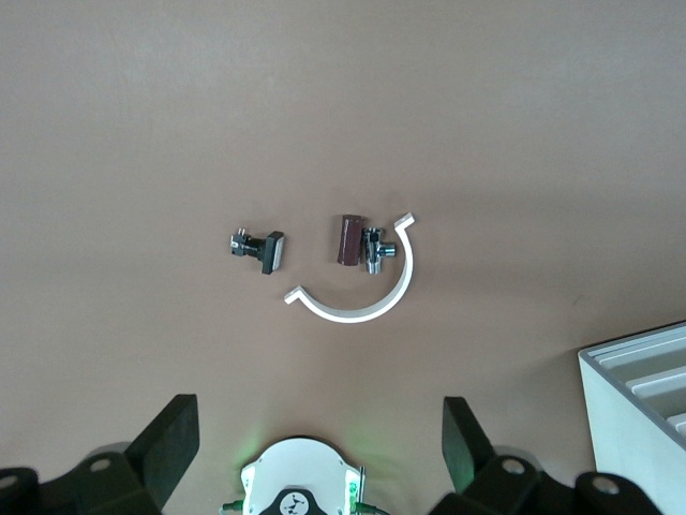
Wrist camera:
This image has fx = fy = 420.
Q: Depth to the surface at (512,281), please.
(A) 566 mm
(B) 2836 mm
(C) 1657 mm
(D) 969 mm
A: A
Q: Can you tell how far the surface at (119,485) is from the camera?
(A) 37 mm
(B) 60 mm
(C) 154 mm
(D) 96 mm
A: D
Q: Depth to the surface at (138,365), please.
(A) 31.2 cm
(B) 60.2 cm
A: B
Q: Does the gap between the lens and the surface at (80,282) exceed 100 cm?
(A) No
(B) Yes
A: A
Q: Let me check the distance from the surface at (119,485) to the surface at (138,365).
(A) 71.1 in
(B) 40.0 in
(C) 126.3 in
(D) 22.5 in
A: D
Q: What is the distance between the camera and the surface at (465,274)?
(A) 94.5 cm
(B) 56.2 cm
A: B
